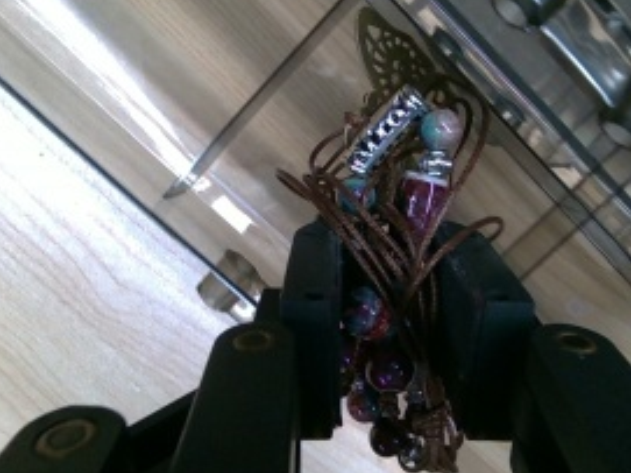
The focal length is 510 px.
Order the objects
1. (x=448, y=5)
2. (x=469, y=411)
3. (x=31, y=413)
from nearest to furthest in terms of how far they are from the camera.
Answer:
(x=469, y=411) < (x=448, y=5) < (x=31, y=413)

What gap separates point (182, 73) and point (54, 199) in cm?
5.8

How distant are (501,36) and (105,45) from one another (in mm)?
123

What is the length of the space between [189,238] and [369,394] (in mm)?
94

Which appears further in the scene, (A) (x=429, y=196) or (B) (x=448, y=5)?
(B) (x=448, y=5)

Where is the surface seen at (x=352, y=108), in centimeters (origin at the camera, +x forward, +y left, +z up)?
(16.2, -1.2, 4.1)

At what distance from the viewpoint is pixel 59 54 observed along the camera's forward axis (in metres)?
0.16

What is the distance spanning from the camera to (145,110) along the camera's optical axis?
0.531 ft

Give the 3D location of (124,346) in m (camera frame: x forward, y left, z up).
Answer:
(0.175, 0.065, -0.037)

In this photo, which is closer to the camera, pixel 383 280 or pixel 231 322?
pixel 383 280

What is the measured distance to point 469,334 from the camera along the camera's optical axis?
75 mm

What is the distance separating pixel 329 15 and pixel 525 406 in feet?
0.42

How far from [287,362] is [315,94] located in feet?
0.37

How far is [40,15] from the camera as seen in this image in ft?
0.52

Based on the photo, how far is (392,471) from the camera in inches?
7.25

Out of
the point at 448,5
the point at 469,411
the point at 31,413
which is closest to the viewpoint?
the point at 469,411

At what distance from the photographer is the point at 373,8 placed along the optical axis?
156mm

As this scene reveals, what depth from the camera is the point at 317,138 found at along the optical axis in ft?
0.54

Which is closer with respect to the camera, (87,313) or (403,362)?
(403,362)

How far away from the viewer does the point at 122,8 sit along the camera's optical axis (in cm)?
15.7

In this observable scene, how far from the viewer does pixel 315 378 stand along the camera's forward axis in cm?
7.7

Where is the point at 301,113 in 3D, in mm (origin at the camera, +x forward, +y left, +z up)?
(162, 4, 39)

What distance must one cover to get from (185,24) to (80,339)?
10.8 cm
